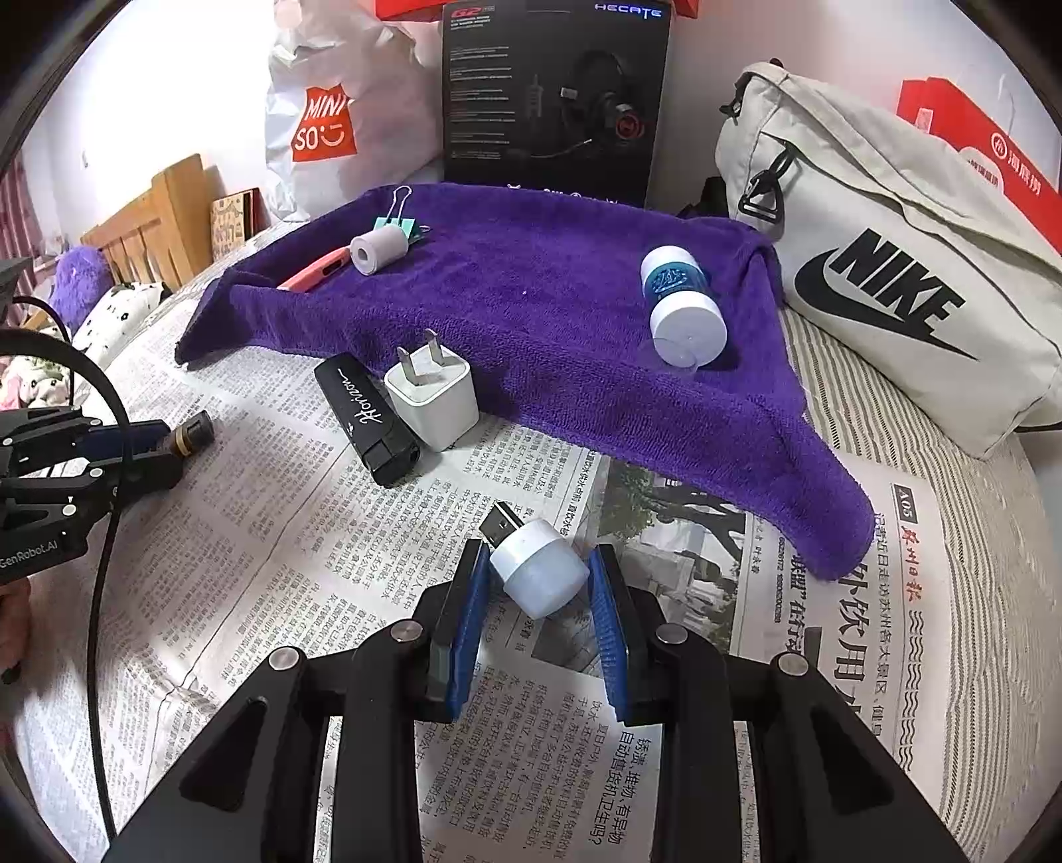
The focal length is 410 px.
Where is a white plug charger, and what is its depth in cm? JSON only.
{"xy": [429, 382], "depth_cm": 14.0}
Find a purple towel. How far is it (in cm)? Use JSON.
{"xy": [525, 283], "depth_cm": 23.5}
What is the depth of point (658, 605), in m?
0.090
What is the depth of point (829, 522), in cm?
11.5
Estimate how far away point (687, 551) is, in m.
0.131
